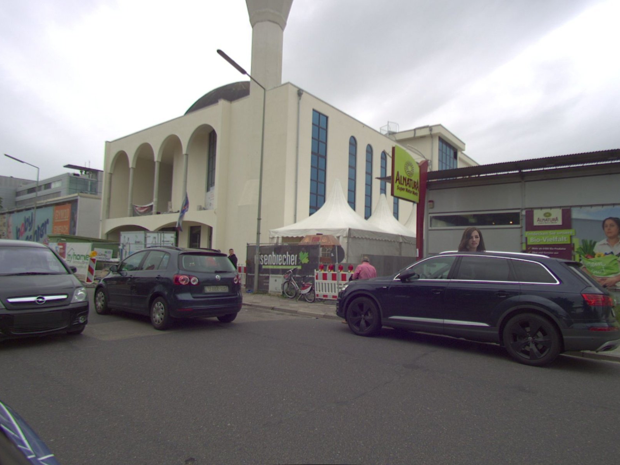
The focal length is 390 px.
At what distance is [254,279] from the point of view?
7890mm

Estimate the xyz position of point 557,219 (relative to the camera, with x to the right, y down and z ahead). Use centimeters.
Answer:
(878, -47, 1346)

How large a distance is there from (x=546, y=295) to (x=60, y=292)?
25.5 ft

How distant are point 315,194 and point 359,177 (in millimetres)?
5489

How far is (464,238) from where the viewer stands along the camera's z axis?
15.5 metres

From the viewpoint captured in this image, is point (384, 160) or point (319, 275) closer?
point (319, 275)

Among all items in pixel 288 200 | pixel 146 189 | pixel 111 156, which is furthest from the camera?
pixel 146 189

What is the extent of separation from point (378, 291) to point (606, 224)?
32.9 feet

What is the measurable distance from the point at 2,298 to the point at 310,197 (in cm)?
1942

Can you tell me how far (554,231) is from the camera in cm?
1349

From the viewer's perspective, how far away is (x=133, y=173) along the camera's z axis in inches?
1373

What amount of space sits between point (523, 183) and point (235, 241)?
17360 mm

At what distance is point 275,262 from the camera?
15252 mm

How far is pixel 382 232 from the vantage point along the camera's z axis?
19898mm

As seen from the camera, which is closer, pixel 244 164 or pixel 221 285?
pixel 221 285

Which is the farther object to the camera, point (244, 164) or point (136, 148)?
point (136, 148)

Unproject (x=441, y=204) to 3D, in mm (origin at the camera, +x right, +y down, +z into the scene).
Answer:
(5583, -1140, 16232)

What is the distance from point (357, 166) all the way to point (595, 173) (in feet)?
58.4

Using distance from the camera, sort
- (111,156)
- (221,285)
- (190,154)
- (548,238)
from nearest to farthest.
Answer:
(221,285), (548,238), (190,154), (111,156)

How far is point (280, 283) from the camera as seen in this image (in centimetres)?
1453

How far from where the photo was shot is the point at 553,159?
13359 mm

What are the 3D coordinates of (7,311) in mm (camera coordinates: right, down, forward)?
(-4587, 1169, 6009)

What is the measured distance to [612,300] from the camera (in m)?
5.36
